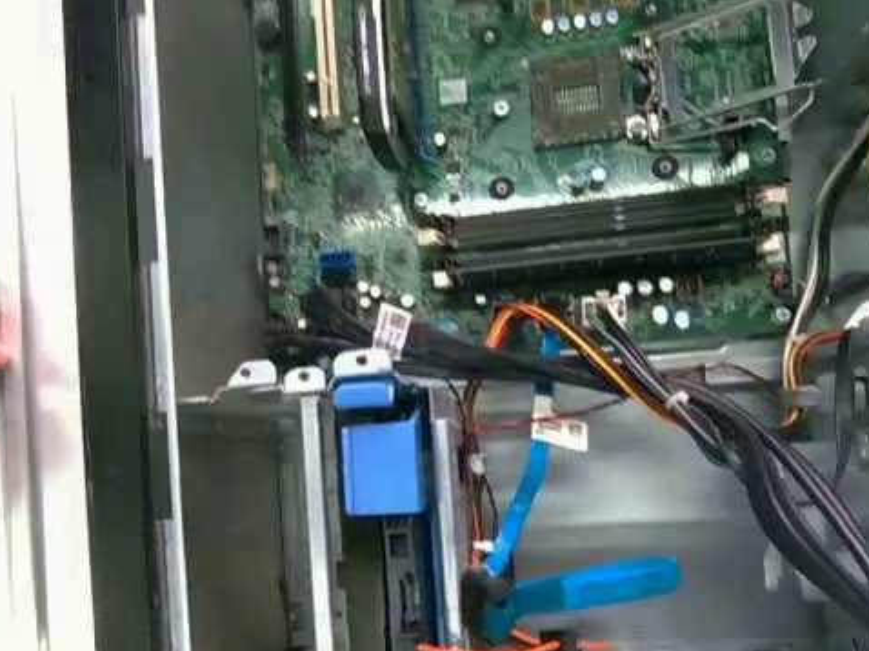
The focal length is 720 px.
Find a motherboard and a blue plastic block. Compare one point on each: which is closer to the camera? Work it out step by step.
Motherboard: pixel (488, 137), depth: about 34.9 cm
Blue plastic block: pixel (382, 477), depth: about 21.1 cm
Compare the depths: 21.1 < 34.9
Closer: blue plastic block
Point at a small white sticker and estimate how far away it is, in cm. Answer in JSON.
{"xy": [391, 331], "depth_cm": 28.4}
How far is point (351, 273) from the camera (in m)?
0.355
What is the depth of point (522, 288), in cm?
33.8
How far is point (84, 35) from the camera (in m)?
0.215
